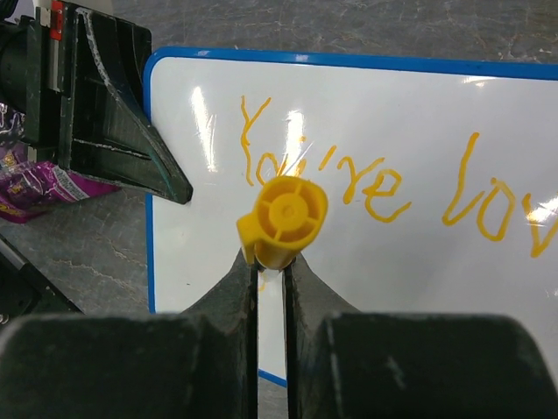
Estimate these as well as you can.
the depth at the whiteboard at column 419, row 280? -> 180 mm
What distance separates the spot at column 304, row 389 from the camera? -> 61 mm
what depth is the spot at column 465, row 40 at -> 326 mm
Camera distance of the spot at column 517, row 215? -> 155 mm
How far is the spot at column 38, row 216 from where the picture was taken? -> 383 mm
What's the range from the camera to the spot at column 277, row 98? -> 189 mm
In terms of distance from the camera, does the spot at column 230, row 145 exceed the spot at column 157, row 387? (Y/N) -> Y
